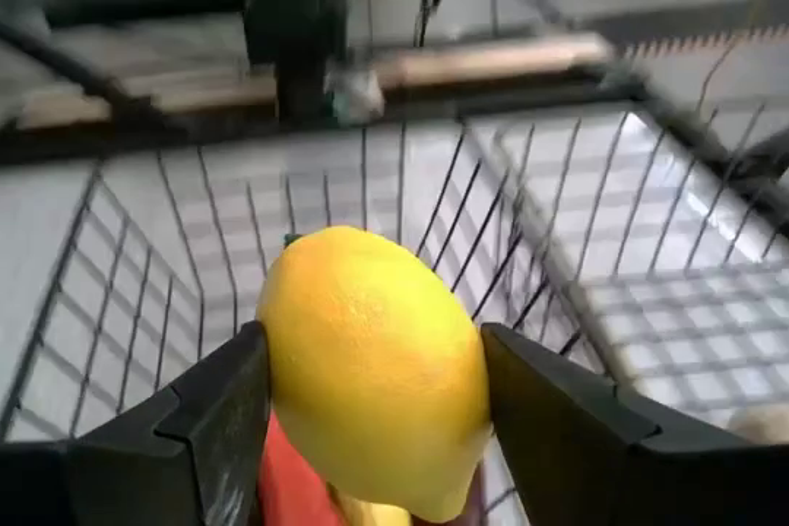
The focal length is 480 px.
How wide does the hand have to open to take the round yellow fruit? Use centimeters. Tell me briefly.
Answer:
Probably around 4.8 cm.
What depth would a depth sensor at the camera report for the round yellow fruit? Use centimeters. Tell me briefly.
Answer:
It's about 9.1 cm away.
